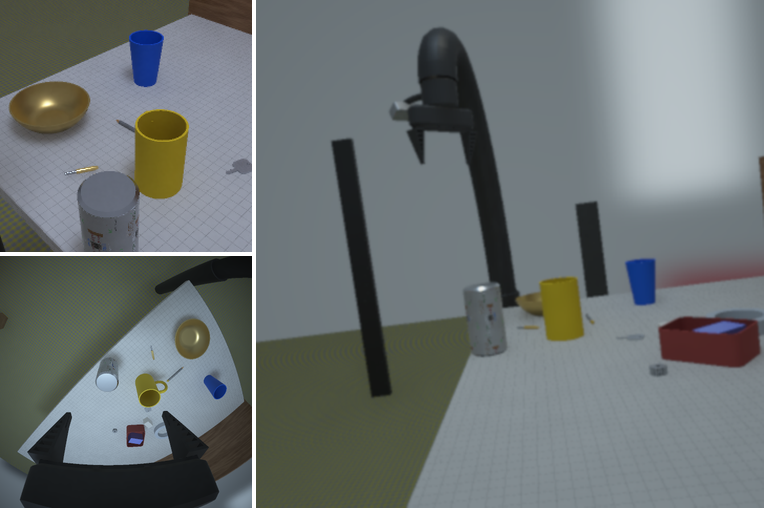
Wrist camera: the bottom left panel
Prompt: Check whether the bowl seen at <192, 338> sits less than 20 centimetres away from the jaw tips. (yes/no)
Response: No.

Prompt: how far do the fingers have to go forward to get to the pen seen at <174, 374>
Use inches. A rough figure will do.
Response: About 13 inches.

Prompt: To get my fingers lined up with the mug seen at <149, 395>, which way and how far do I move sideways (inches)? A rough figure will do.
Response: Right by 5 inches.

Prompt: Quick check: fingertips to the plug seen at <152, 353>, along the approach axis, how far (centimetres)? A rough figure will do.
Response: About 34 centimetres.

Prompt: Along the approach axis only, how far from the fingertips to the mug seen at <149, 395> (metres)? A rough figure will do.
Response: About 0.29 metres.

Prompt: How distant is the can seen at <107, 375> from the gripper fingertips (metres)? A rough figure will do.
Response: About 0.24 metres.

